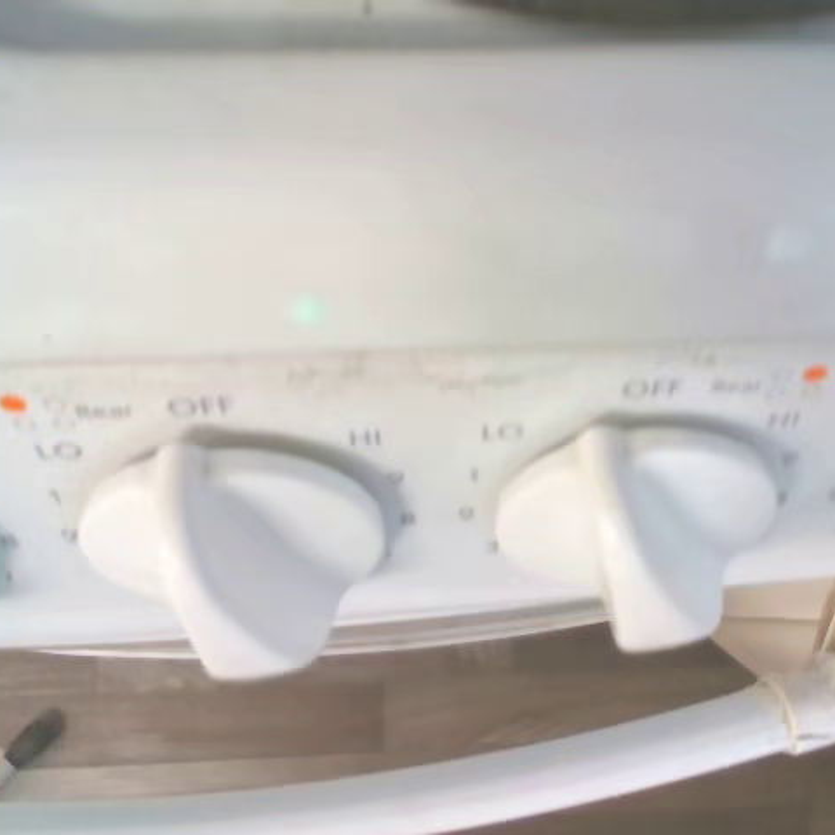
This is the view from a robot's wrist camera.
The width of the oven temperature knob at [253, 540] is 30 millimetres.
